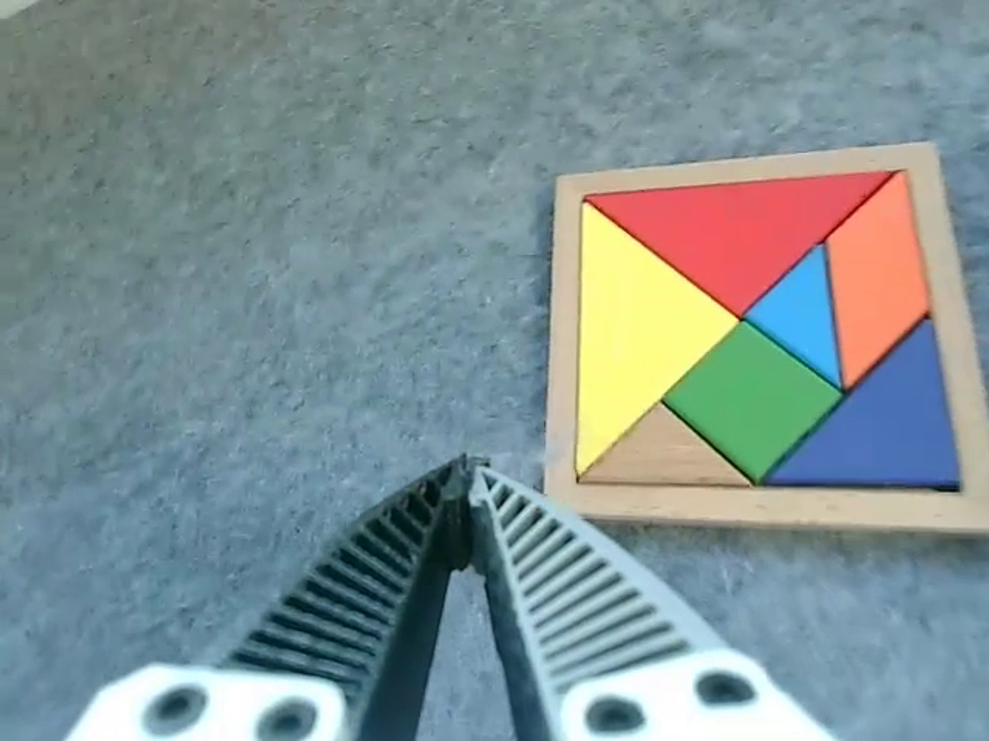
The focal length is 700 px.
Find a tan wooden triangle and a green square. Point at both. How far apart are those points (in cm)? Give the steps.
Tan wooden triangle: at (660, 454), depth ≈ 19.8 cm
Green square: at (753, 400), depth ≈ 19.7 cm
Gap in the image plane ≈ 3.0 cm
Depth gap = 19.8 - 19.7 = 0.1 cm
Total distance = √(gap in the image plane² + depth gap²) = √(3.0² + 0.1²) = 3.0 cm
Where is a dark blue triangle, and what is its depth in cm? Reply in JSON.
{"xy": [889, 425], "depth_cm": 18.8}
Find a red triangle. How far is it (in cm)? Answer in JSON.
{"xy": [727, 232], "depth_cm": 22.0}
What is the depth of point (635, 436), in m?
0.202
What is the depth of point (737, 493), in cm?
19.0
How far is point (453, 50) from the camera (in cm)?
29.0
